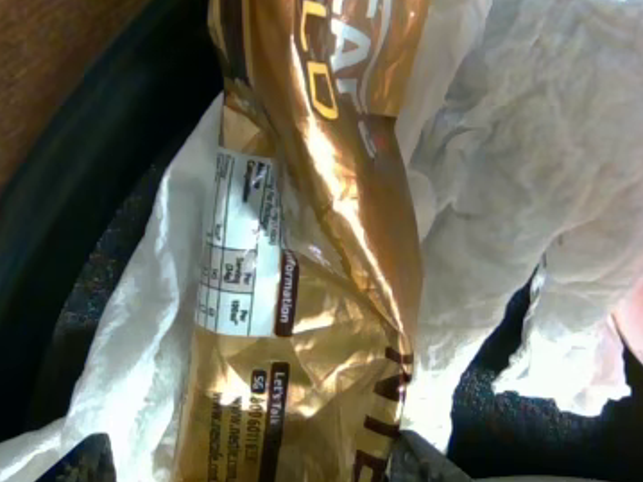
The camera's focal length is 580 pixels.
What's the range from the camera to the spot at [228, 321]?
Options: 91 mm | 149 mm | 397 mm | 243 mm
91 mm
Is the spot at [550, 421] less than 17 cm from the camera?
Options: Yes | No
Yes
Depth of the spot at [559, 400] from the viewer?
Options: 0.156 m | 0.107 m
0.107 m
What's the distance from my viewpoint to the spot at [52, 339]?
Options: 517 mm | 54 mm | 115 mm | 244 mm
115 mm
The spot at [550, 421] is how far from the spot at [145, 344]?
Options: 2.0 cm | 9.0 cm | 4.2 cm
9.0 cm
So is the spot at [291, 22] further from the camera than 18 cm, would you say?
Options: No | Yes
No
